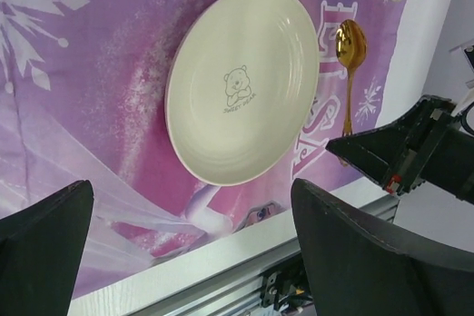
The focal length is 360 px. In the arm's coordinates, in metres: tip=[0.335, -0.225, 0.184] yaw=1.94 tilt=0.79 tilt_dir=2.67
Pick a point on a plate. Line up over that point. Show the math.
Plate: pixel (245, 87)
Spot straight below the gripper: (66, 105)
Error right in the picture ≈ 0.185 m
Error up in the picture ≈ -0.012 m (measured in the arm's xy plane; from this camera angle, the point appears above the landing spot)
Picture right, in the arm's axes = (cos(yaw), sin(yaw)) = (cos(1.94), sin(1.94)) = (-0.361, 0.933)
Picture up, in the arm's axes = (-sin(yaw), cos(yaw)) = (-0.933, -0.361)
Move = error right * picture right + error up * picture up = 0.185 * (-0.361, 0.933) + (-0.012) * (-0.933, -0.361) = (-0.056, 0.177) m
New position = tip + move = (0.335, -0.225) + (-0.056, 0.177) = (0.279, -0.048) m
Length of the move = sqrt((-0.056)^2 + 0.177^2) = 0.186 m
Lined up before moving (within 0.02 m)? 0.186 >= 0.02, so no
